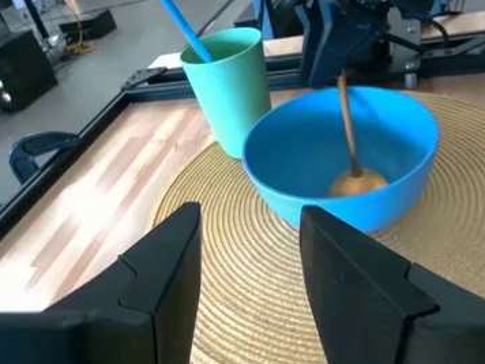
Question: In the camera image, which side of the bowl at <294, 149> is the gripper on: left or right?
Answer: left

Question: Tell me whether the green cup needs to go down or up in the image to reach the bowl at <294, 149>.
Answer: down

